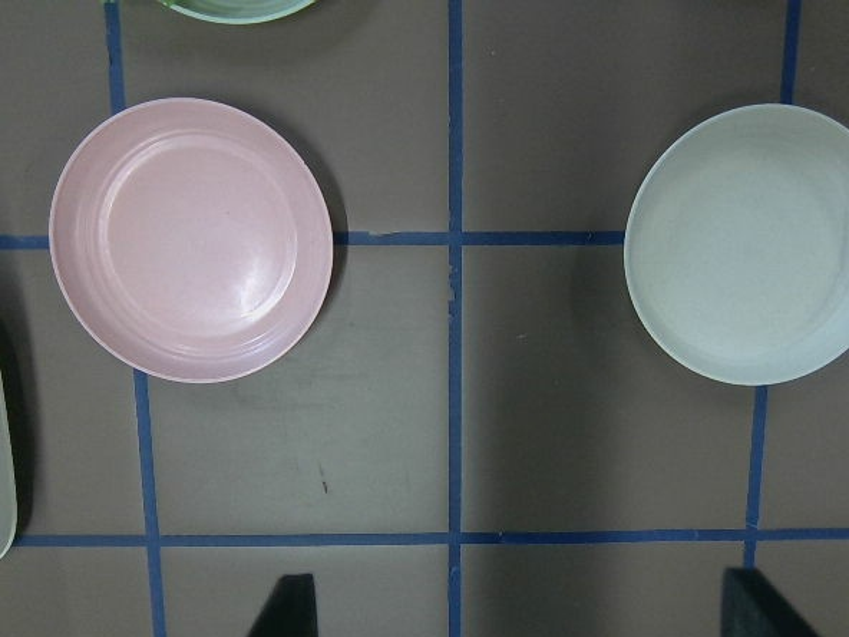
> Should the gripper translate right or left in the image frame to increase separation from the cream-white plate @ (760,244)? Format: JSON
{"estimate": "left"}
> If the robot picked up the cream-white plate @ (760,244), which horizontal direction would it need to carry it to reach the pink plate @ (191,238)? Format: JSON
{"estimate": "left"}
